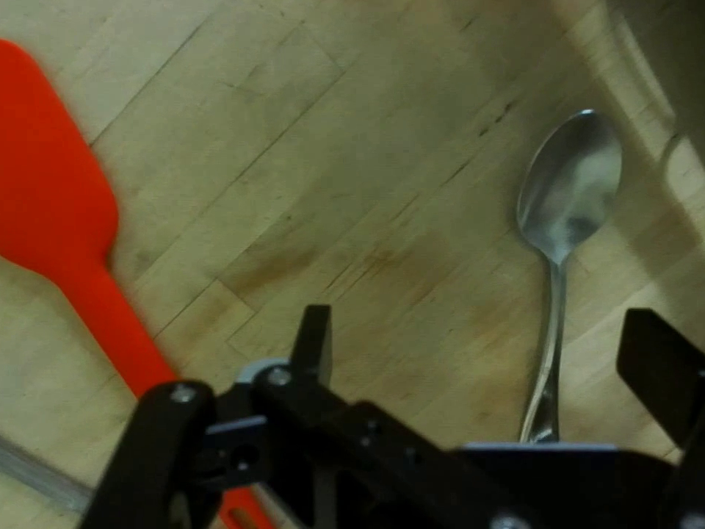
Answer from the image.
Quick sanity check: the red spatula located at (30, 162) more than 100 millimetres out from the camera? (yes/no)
yes

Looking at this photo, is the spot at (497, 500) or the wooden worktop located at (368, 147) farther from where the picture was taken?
The wooden worktop located at (368, 147) is further.

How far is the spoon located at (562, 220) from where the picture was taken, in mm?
It's roughly 220 millimetres from the lens.

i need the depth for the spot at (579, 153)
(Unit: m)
0.20 metres from the camera.

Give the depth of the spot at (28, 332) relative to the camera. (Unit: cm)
I'd say 24 centimetres.

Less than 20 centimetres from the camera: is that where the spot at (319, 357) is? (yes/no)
yes

